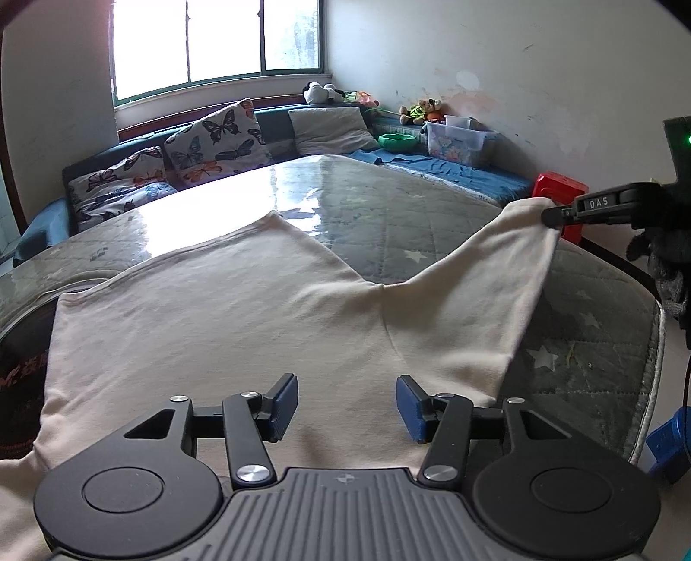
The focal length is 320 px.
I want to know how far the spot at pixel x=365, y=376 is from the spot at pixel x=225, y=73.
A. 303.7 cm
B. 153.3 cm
A. 303.7 cm
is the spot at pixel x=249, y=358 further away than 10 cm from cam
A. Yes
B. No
A. Yes
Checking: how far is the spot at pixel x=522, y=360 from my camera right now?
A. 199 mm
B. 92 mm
A. 199 mm
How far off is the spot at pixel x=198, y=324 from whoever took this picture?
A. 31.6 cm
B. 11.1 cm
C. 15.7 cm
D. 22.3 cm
D. 22.3 cm
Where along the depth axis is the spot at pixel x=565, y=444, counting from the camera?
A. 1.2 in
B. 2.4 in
B. 2.4 in
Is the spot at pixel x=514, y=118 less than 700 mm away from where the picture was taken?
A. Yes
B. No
B. No
